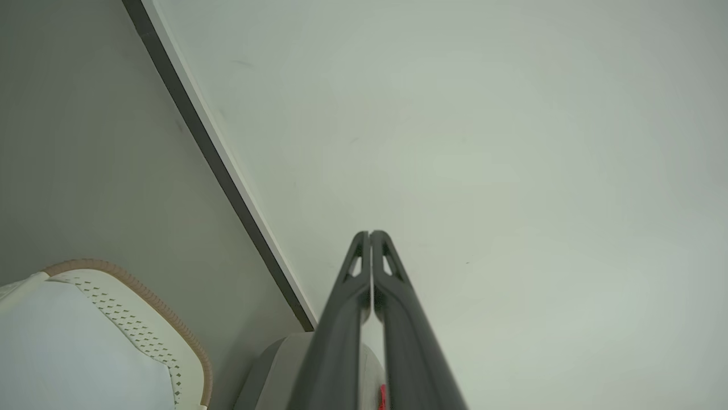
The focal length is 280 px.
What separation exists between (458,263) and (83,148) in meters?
0.808

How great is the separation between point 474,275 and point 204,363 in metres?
0.659

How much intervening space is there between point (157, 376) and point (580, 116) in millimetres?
848

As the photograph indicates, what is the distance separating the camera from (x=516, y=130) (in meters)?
0.546

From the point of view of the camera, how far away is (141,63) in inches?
20.04

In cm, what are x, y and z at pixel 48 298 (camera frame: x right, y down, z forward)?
(-35.9, 11.5, 30.2)

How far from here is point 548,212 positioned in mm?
634

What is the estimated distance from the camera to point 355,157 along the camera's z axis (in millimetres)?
623

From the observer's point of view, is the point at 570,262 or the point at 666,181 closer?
the point at 666,181

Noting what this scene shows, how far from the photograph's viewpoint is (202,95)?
1.918 feet

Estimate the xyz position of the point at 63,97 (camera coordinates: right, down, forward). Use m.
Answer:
(-0.430, -0.146, 0.383)

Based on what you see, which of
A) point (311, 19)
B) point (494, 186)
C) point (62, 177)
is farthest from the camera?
point (494, 186)

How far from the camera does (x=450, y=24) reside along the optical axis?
0.464m

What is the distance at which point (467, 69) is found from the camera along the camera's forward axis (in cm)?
50.0

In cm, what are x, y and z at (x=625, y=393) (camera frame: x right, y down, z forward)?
(102.5, 75.7, 100.3)

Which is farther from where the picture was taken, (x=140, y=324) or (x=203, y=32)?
(x=203, y=32)

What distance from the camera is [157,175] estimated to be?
520 mm

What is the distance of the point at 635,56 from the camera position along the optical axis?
0.446m

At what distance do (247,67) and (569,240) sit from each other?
0.824 meters

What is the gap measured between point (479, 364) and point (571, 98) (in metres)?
0.947

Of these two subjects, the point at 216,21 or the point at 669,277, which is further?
the point at 669,277

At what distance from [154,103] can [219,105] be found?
0.380 feet

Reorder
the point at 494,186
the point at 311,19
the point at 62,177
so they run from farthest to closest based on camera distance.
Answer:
the point at 494,186 → the point at 311,19 → the point at 62,177
